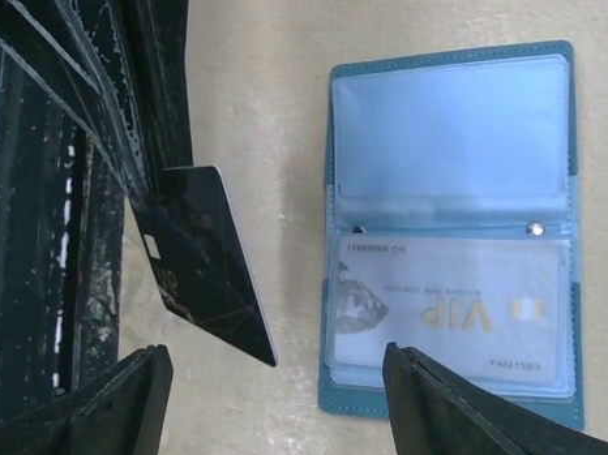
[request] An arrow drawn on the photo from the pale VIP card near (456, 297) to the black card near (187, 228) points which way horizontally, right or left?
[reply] Left.
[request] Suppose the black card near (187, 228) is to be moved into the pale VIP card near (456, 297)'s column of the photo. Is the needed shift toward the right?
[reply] Yes.
